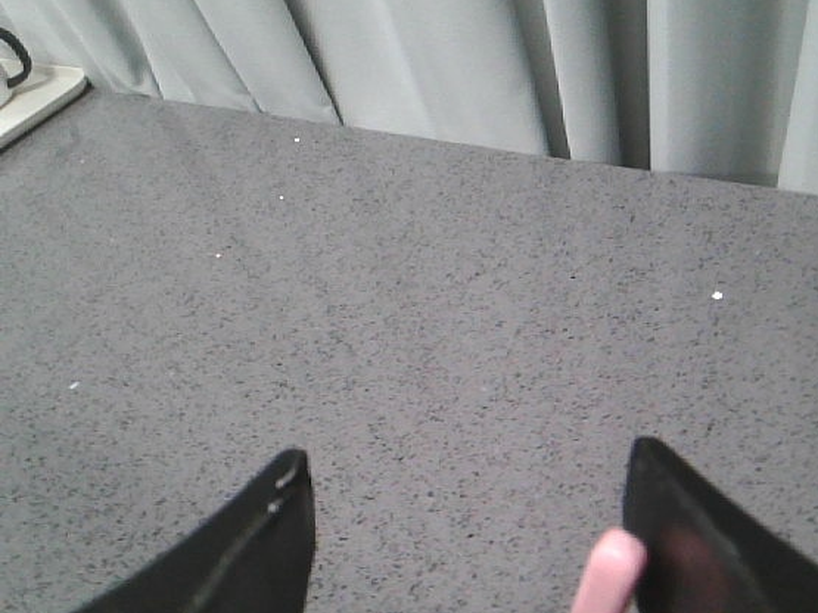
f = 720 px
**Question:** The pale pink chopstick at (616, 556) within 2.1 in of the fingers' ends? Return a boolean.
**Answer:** true

